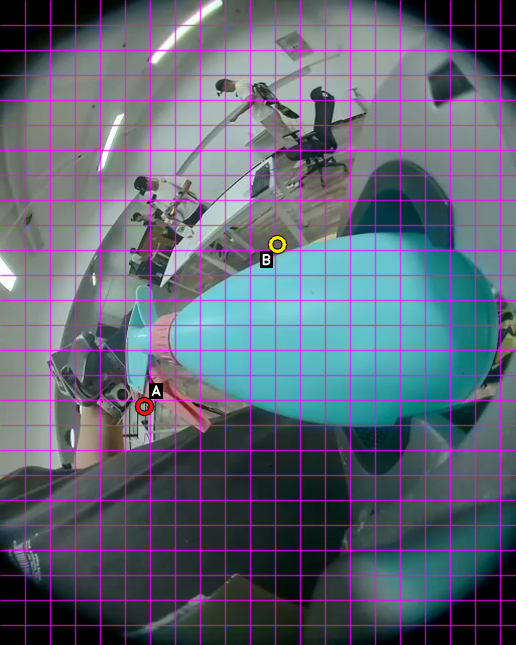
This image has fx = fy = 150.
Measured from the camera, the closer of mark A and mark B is mark B.
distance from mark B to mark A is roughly 14.3 ft
